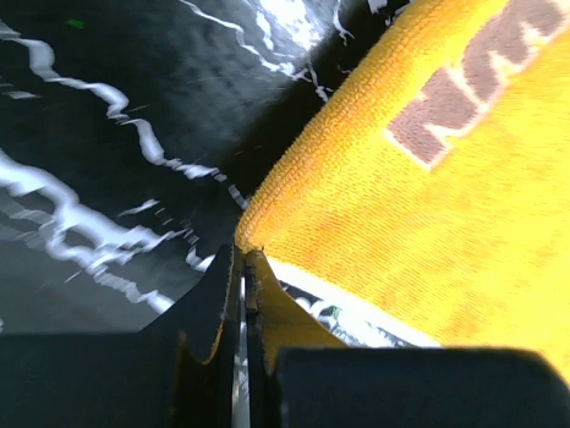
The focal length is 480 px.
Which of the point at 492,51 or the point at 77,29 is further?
the point at 492,51

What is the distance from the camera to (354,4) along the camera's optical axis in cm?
14.4

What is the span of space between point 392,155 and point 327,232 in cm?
3.3

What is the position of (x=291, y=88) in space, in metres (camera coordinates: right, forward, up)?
(0.002, 0.152, 0.040)

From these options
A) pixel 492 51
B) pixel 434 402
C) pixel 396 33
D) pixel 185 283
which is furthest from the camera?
pixel 185 283

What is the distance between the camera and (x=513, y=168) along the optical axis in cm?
17.7

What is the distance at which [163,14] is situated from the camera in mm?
131

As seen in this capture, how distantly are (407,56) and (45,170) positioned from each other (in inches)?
4.39

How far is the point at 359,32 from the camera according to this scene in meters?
0.149

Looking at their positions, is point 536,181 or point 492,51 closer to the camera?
point 492,51

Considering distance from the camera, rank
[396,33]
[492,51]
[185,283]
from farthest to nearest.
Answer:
[185,283] > [492,51] > [396,33]

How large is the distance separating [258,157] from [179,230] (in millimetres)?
38

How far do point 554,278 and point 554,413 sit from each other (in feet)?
0.656

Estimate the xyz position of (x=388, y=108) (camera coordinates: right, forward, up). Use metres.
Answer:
(0.028, 0.130, 0.029)

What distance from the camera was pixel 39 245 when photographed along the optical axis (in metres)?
0.154

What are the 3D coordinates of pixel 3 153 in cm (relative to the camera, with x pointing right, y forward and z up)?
(-8.5, 13.7, 1.8)

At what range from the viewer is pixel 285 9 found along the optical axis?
0.458 feet

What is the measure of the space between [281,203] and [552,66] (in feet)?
0.340

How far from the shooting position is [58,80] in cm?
13.2

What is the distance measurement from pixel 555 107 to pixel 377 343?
11.5cm

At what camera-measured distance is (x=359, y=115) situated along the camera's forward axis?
0.129 meters

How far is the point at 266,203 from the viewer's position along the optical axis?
13.6cm

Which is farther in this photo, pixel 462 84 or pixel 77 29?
pixel 462 84
